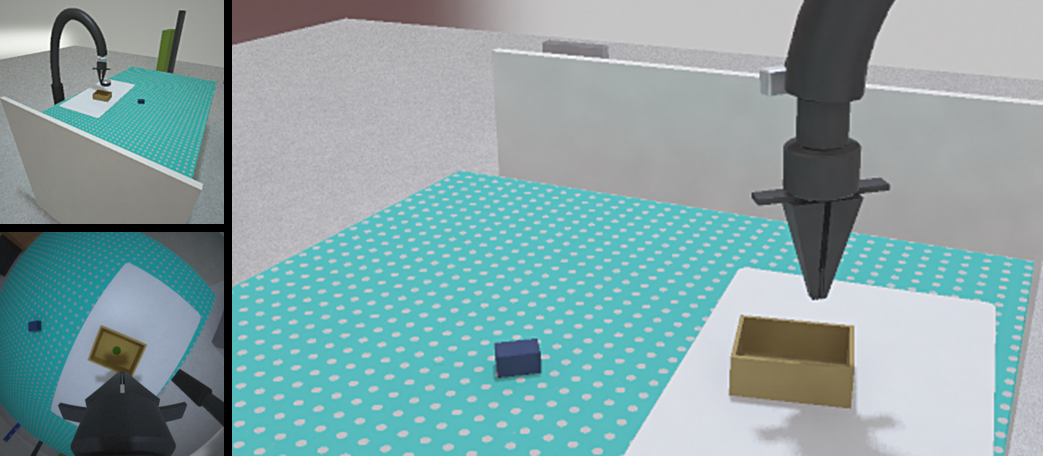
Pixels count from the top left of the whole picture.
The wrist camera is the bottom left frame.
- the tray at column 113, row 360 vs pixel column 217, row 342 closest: tray at column 113, row 360
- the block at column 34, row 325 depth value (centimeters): 24.5
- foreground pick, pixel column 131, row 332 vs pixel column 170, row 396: pixel column 131, row 332
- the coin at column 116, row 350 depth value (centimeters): 25.8
